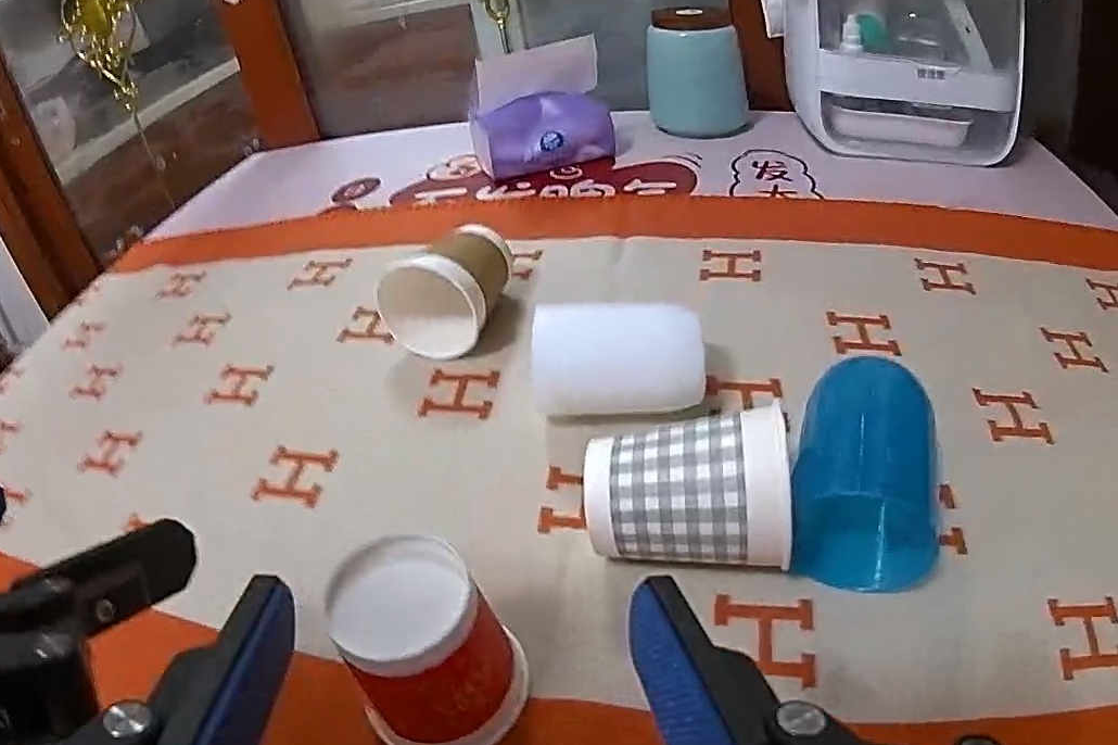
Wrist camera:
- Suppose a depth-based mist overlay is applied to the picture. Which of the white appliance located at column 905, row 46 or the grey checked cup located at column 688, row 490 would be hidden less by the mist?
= the grey checked cup
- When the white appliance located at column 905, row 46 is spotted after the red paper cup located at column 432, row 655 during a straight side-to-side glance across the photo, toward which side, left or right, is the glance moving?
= right
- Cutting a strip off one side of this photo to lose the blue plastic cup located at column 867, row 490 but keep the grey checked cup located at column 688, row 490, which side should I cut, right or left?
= right
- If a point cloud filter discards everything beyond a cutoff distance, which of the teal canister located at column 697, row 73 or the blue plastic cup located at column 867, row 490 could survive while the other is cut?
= the blue plastic cup
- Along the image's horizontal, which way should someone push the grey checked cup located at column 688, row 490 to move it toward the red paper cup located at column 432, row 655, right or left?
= left
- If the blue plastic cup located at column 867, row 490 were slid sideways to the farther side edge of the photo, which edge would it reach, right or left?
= left
